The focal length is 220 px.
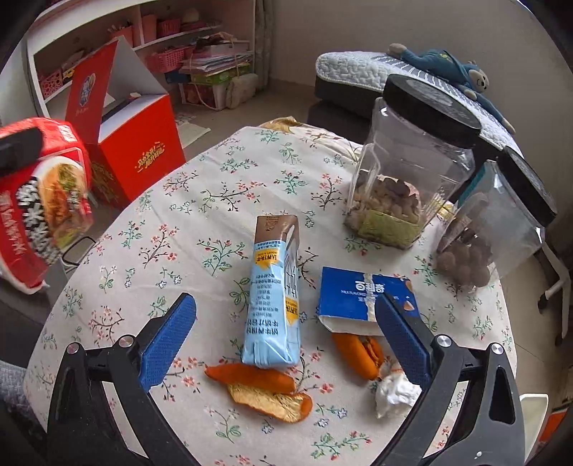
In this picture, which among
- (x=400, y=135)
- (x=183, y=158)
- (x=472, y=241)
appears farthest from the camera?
(x=183, y=158)

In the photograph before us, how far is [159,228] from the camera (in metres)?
0.235

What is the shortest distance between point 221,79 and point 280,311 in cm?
105.2

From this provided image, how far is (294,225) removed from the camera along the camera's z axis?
18.2 cm

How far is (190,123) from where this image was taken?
0.874 metres

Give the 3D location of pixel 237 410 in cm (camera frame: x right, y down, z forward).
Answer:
(-4.1, 14.8, 13.9)

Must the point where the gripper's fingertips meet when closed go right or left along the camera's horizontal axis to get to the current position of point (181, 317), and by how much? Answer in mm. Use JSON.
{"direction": "left", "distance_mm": 51}

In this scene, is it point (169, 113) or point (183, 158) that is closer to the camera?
point (169, 113)

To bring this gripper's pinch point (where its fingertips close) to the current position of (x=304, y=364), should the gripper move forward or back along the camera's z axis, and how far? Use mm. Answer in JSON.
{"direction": "forward", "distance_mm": 37}

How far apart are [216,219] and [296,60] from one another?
1.095 metres

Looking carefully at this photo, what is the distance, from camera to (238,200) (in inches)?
10.27

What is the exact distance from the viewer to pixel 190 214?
249 millimetres

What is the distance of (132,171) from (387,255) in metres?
0.597

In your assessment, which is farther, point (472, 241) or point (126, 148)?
point (126, 148)

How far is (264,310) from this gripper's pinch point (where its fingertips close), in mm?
23

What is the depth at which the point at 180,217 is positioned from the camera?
246 mm

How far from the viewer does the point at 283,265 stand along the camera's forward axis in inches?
6.25

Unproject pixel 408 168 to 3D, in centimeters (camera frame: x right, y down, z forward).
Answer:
(9.9, -5.4, 15.4)

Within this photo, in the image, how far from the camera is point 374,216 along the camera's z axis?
21.2 centimetres

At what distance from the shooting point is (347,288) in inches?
7.10

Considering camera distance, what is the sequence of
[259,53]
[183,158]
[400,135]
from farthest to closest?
[259,53] → [183,158] → [400,135]

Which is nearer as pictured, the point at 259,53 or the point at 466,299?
the point at 466,299

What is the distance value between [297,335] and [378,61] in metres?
0.566

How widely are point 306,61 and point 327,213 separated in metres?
1.047

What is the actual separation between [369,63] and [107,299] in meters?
0.623

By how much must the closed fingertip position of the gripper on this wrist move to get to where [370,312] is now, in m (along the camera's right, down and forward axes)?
(0.066, 0.026, 0.031)

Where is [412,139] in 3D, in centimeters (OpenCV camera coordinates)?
(9.3, -7.0, 13.4)
